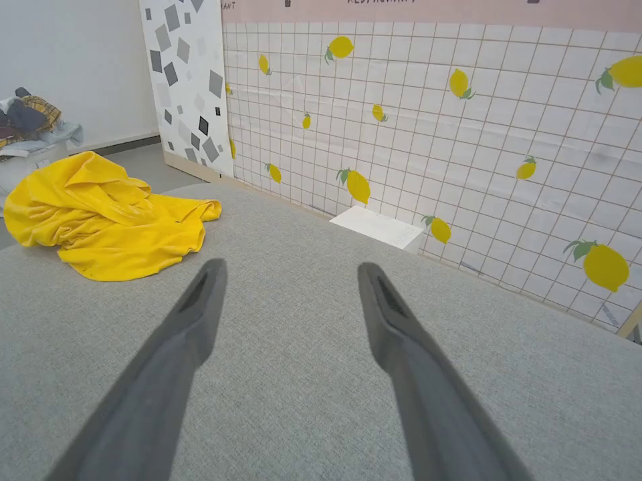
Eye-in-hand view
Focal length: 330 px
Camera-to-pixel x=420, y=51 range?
Roughly 0.761 metres from the viewpoint.

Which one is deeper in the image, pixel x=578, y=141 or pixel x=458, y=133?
That's pixel x=458, y=133.

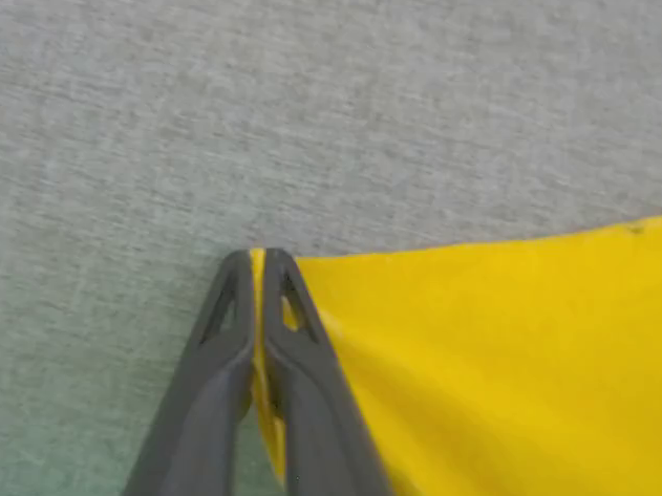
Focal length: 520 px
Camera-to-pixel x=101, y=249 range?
Roughly 0.095 metres from the viewpoint.

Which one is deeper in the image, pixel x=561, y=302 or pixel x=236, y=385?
That's pixel x=561, y=302.

